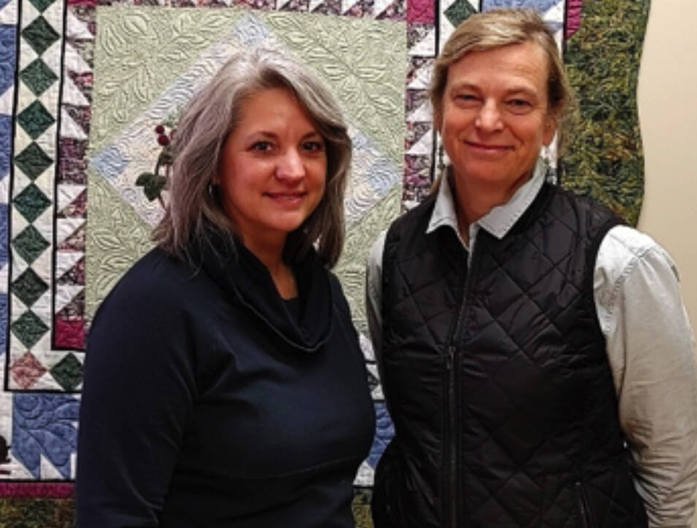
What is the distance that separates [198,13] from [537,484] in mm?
1217

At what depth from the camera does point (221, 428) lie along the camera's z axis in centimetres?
114

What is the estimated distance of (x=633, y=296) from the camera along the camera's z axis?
1.24 metres

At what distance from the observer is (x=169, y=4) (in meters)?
1.84

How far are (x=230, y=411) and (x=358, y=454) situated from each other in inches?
9.5

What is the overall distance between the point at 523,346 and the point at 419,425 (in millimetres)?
206

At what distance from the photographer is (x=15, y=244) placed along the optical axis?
6.02 ft

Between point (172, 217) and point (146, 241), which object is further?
point (146, 241)

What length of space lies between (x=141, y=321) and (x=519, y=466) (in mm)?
589

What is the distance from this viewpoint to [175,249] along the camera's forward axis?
1176mm

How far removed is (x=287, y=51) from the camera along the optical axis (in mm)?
1854

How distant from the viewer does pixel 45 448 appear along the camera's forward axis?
183 cm

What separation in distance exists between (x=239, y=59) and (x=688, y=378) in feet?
2.70

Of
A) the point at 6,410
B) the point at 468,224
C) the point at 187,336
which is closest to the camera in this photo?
the point at 187,336

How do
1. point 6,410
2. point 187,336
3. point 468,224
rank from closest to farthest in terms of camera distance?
point 187,336
point 468,224
point 6,410

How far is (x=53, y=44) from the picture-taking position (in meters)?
1.83

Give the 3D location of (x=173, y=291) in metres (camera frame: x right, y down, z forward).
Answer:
(-0.23, 0.04, 1.13)

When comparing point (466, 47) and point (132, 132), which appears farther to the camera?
point (132, 132)

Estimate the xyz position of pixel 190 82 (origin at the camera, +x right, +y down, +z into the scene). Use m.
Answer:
(-0.34, -0.39, 1.85)

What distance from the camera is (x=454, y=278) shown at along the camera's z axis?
1343mm

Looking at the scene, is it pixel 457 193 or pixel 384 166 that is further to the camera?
pixel 384 166

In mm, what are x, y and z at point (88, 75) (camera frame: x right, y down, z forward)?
(-560, -406, 1837)

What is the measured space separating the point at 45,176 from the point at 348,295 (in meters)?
0.70
